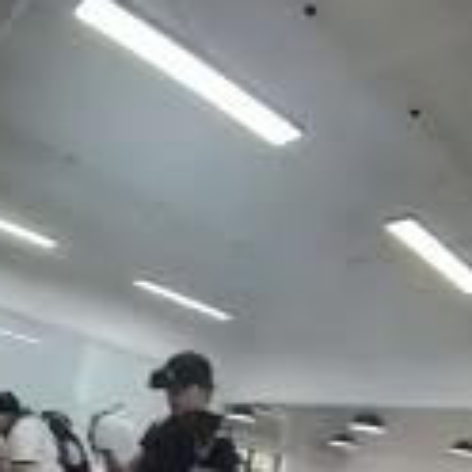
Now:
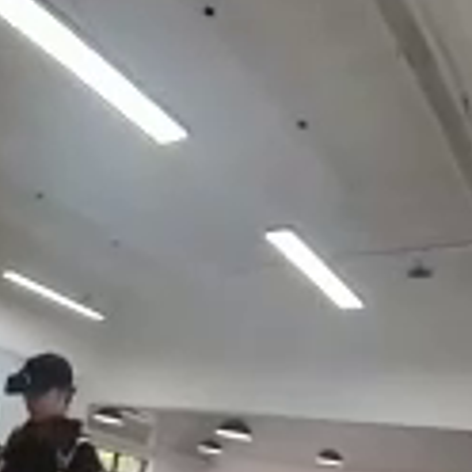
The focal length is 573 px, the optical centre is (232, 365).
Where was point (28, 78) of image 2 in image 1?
[142, 93]
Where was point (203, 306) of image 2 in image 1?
[329, 301]
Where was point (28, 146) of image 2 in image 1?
[148, 158]
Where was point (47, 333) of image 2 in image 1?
[179, 335]
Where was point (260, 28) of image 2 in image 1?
[363, 22]
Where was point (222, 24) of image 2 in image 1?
[325, 22]
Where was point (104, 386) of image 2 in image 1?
[236, 385]
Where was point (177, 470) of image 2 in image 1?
[310, 465]
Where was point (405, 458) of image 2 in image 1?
out of view
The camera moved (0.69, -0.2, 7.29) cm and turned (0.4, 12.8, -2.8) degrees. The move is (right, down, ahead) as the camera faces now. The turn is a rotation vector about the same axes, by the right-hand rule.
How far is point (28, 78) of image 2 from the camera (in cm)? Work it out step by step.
Match in image 1: (142, 93)
Lens distortion: too large to triangulate
Estimated depth ≈ 350.9 cm
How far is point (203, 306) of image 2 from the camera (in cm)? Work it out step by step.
Match in image 1: (329, 301)
Lens distortion: small
Without the rotation = (329, 301) rotated by (-0.4, -12.8, 2.8) degrees = (203, 308)
Disparity in y = 308 - 306 = 2 px, too small to triangulate
Estimated depth ≈ 592.6 cm
